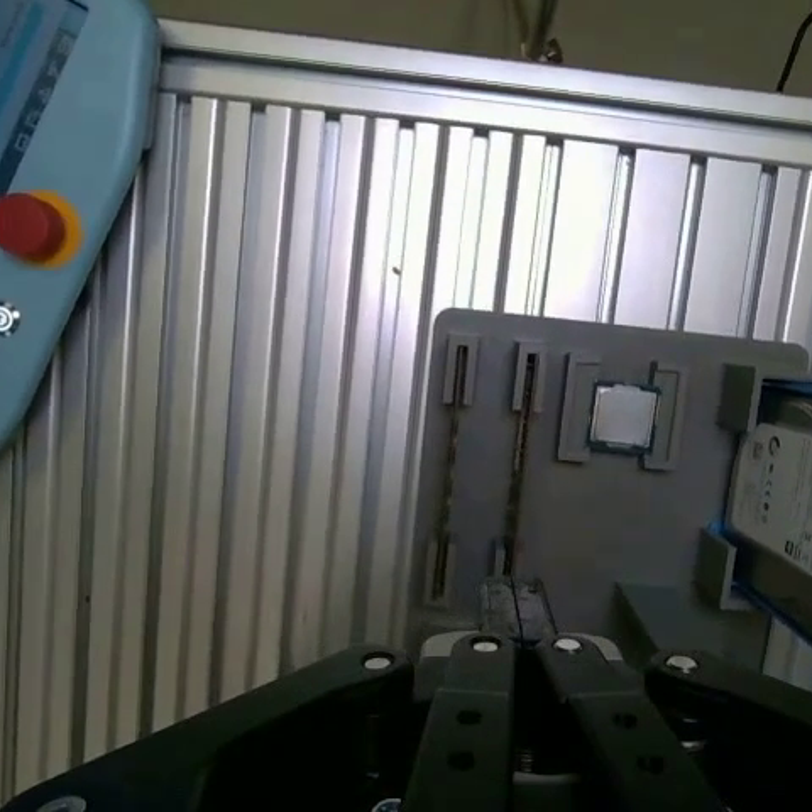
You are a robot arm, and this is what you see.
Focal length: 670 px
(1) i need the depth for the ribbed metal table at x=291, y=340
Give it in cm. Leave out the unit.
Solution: 36.8
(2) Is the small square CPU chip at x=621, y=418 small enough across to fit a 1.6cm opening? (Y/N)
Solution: N
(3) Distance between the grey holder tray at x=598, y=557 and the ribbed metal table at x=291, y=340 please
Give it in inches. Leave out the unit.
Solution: 8.2
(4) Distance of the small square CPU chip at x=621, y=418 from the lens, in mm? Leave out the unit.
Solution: 356
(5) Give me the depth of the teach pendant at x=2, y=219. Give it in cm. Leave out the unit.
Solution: 30.8
